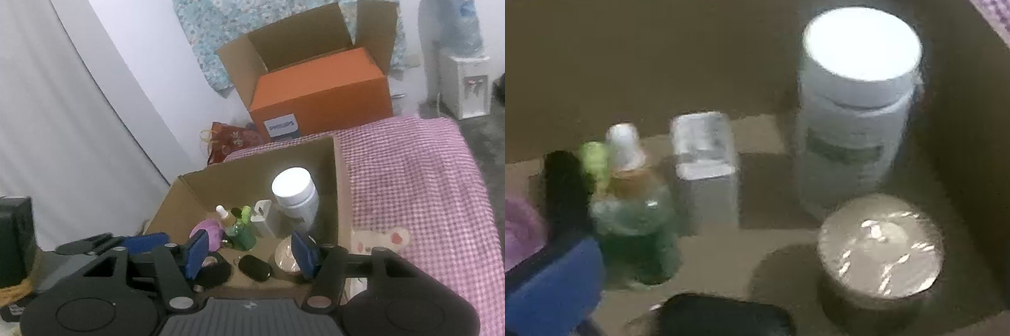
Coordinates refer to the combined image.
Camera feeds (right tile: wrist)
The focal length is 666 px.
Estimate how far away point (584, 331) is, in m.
0.268
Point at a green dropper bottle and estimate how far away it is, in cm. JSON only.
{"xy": [631, 221], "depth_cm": 26.8}
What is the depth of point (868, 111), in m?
0.280
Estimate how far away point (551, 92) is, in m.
0.334
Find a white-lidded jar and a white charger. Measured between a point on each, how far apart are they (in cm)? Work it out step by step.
White-lidded jar: pixel (857, 114), depth ~ 28.0 cm
White charger: pixel (705, 171), depth ~ 30.1 cm
Offset across the image ~ 7.3 cm
Depth offset = 30.1 - 28.0 = 2.1 cm
Straight-line distance = sqrt(offset across the image**2 + depth offset**2) = sqrt(7.3**2 + 2.1**2) = 7.6 cm
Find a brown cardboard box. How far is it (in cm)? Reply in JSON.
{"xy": [668, 71], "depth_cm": 35.2}
